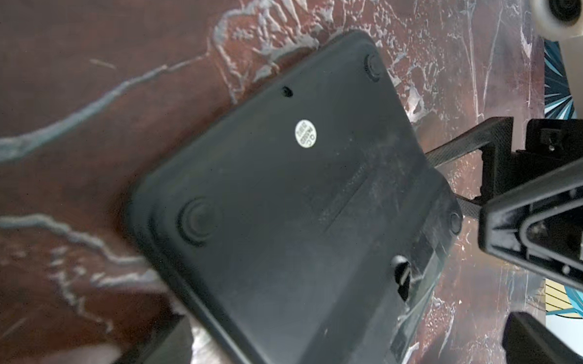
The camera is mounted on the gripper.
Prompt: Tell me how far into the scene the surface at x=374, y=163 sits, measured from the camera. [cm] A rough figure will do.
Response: about 13 centimetres

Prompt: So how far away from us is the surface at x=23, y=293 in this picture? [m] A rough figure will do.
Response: about 0.09 metres

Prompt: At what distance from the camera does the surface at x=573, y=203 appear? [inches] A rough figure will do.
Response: about 4 inches

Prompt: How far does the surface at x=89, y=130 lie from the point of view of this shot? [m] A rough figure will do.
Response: about 0.09 metres

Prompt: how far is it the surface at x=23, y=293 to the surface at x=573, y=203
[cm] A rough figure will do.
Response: about 16 centimetres

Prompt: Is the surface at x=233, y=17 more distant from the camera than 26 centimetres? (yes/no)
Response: no

